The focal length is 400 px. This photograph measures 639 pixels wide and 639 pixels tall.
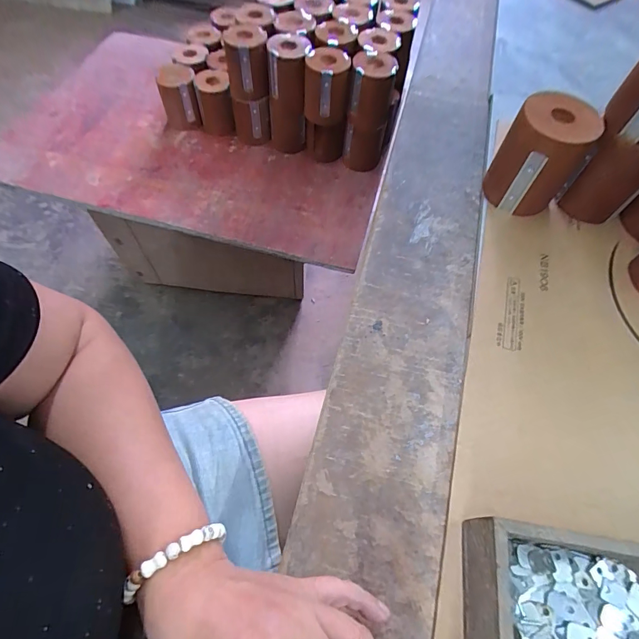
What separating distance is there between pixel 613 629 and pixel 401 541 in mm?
149

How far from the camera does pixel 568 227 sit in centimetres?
46.5

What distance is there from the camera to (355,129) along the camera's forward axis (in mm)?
820

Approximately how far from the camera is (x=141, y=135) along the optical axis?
2.940 feet

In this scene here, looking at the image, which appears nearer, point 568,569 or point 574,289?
point 568,569

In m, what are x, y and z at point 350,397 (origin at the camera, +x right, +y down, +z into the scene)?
(0.029, 0.073, 0.371)

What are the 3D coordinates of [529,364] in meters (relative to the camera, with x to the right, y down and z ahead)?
(0.198, 0.043, 0.376)

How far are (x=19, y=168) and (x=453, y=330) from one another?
94.0 cm

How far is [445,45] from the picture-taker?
0.69 meters

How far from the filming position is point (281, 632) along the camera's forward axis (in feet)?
0.60

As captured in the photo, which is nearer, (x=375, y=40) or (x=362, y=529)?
(x=362, y=529)

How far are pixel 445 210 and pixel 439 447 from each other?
291mm

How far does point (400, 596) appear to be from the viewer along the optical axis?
300mm

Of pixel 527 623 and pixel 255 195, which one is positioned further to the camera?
pixel 255 195

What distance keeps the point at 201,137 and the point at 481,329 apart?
77.5 cm

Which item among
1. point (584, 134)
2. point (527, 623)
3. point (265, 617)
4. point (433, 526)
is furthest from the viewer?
point (584, 134)

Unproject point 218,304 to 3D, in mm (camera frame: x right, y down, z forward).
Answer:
(-299, -45, 1181)

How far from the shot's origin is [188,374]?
3.595ft

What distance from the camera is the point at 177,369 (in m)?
1.10

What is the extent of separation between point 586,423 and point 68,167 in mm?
941

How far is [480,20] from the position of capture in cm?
75.7

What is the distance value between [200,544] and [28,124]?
3.573ft

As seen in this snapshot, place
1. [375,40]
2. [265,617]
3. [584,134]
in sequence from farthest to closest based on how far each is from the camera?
[375,40] → [584,134] → [265,617]
